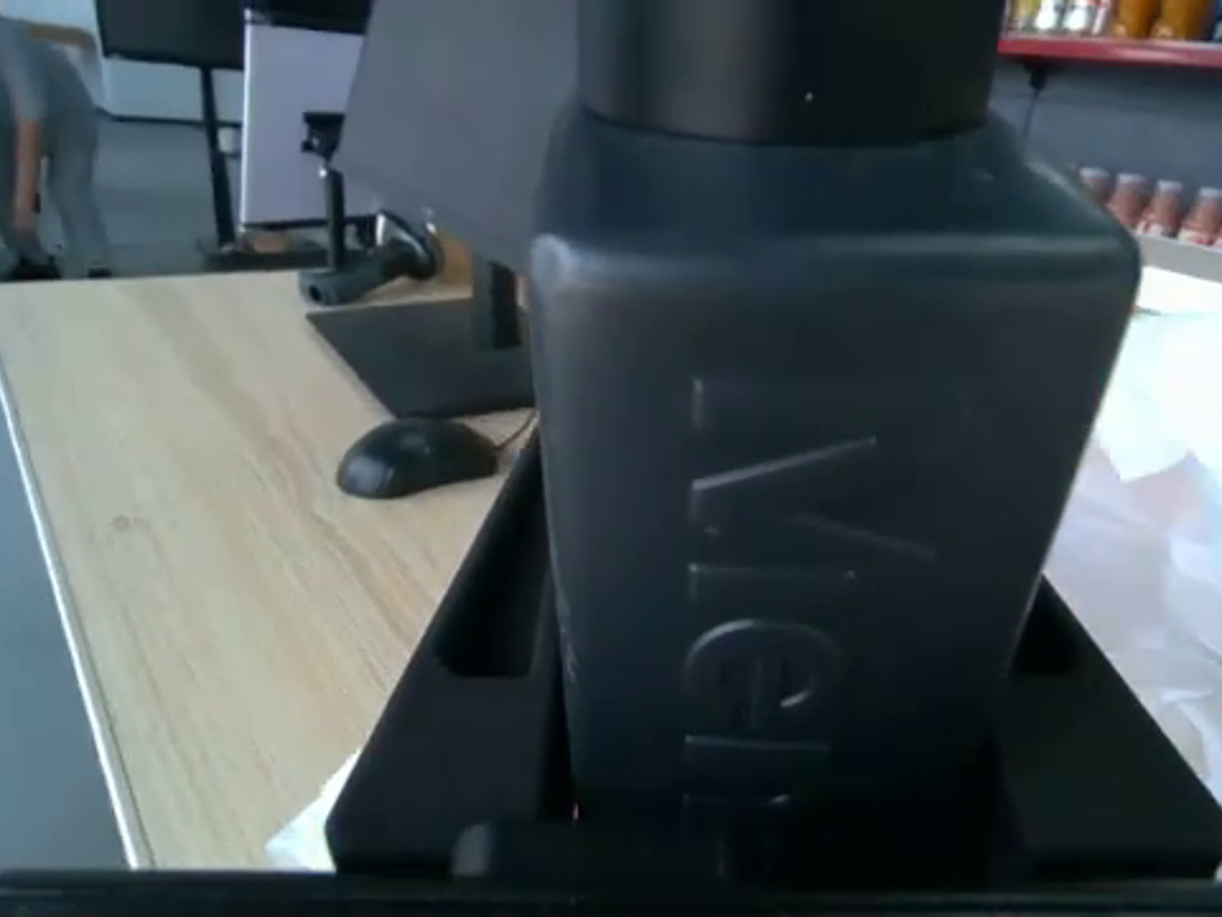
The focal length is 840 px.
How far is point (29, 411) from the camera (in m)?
0.531
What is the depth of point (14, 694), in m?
1.402
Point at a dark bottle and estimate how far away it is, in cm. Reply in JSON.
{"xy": [821, 263], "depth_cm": 5.0}
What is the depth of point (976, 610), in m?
0.065
